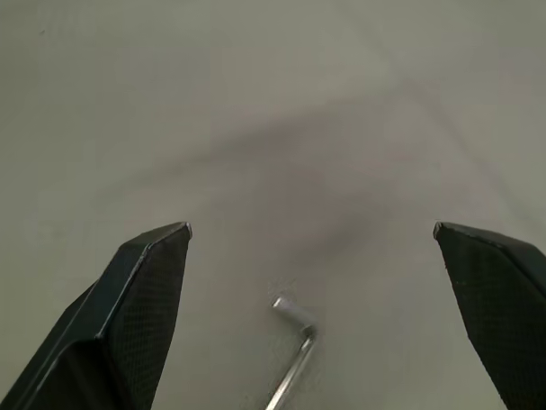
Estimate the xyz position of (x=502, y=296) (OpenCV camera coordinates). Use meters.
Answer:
(0.047, 0.019, 0.074)

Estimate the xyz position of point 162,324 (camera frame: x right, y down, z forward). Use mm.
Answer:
(-24, 26, 77)

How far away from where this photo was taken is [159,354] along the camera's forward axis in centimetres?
7.5

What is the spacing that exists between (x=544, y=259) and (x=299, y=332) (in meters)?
0.104

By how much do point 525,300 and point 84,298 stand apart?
0.267 ft

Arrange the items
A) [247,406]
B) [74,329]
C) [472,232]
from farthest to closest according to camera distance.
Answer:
[247,406] > [472,232] > [74,329]

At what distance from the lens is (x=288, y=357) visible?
5.90 inches

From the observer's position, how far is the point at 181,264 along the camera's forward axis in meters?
0.092

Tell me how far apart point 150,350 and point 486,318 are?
0.073 metres

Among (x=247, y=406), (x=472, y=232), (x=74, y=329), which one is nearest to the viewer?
(x=74, y=329)

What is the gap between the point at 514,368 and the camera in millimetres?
71

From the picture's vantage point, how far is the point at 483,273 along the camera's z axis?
80 mm

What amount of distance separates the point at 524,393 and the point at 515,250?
0.089 feet

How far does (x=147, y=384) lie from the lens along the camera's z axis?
69 millimetres

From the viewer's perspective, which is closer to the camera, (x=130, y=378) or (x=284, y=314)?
(x=130, y=378)

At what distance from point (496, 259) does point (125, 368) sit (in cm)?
7.6

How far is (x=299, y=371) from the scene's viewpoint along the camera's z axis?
14.8 centimetres

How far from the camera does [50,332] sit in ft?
0.188

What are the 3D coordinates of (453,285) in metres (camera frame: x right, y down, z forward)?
(0.048, 0.021, 0.094)

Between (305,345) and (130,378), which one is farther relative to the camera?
(305,345)

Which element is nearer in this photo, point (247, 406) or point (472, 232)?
point (472, 232)

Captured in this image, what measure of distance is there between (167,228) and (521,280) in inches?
3.10

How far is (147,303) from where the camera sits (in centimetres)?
7.0
